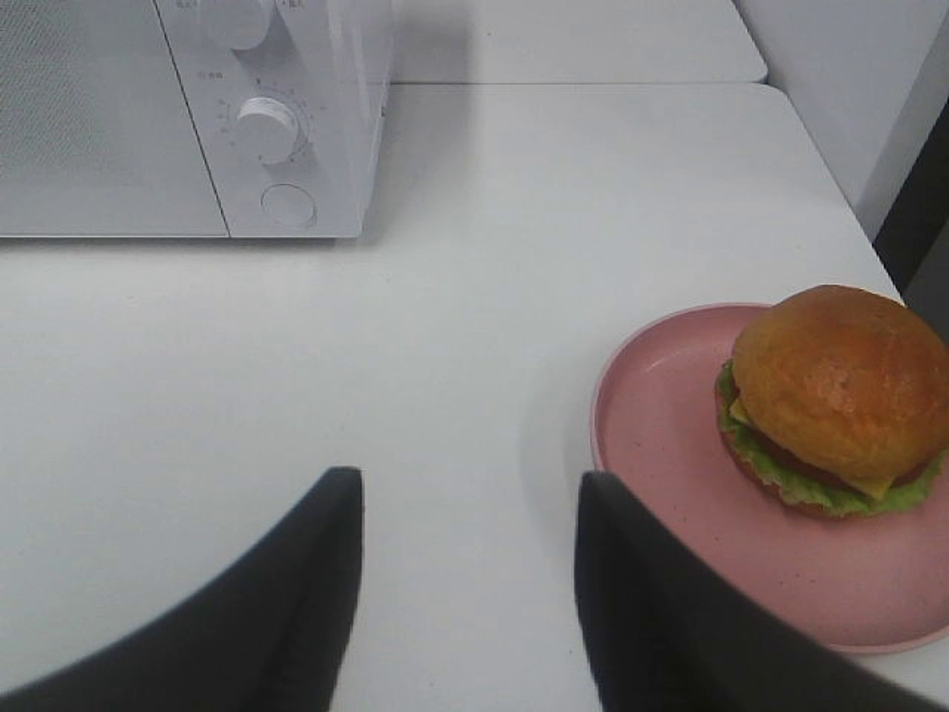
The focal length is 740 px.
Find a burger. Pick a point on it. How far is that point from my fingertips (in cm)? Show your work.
Where the fingertips would meet: pixel (475, 522), depth ~ 12.0 cm
Burger: pixel (832, 386), depth ~ 33.7 cm
Ahead = object depth - fingertip depth = 33.7 - 12.0 = 21.7 cm
Right of the fingertips ~ 16.1 cm
Down from the fingertips ~ -0.6 cm
Total distance = sqrt(ahead**2 + right**2 + down**2) = sqrt(21.7**2 + 16.1**2 + (-0.6)**2) = 27.0 cm
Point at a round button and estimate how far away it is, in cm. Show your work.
Location: (288, 203)
Edge pixels: (264, 193), (313, 217)
Apparent size = sqrt((313 - 264)**2 + (217 - 193)**2) = 55 px
Physical size ~ 3.5 cm
Depth = focal length * physical size / apparent size = 740 * 3.5 / 55 = 47.1 cm
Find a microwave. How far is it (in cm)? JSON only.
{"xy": [159, 117], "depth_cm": 45.0}
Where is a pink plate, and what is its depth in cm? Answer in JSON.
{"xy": [862, 585], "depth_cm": 35.5}
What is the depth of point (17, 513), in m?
0.401
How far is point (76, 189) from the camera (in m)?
0.488
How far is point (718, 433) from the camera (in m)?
0.415
